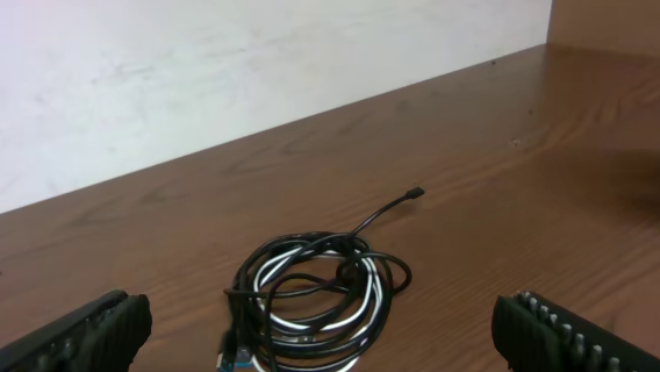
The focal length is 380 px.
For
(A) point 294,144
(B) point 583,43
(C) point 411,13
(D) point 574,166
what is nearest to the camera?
(D) point 574,166

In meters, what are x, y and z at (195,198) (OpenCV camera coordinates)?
(-0.173, 0.016, 0.482)

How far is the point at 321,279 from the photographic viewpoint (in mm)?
337

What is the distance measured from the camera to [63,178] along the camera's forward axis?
1.696 ft

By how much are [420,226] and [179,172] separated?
0.353 m

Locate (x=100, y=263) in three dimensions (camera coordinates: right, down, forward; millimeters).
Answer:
(-241, 81, 390)

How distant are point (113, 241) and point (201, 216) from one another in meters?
0.100

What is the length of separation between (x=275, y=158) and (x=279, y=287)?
0.833ft

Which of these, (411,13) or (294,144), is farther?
(411,13)

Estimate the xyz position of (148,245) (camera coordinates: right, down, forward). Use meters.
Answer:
(-0.198, 0.065, 0.407)

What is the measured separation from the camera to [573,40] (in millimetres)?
893

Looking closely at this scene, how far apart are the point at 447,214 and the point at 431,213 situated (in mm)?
17

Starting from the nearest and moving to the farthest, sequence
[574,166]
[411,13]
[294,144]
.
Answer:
[574,166] < [294,144] < [411,13]

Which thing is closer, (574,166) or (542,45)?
(574,166)

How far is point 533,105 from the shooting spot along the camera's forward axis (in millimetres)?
630

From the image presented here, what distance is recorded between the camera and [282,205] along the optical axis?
17.72 inches

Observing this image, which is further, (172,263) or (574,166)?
(574,166)

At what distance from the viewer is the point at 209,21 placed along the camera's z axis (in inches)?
21.13

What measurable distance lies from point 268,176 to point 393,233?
0.663 feet

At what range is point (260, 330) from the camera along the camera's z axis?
28.4cm

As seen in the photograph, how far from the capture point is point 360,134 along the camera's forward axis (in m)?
0.598

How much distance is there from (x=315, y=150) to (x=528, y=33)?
676mm

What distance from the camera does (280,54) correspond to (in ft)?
1.996
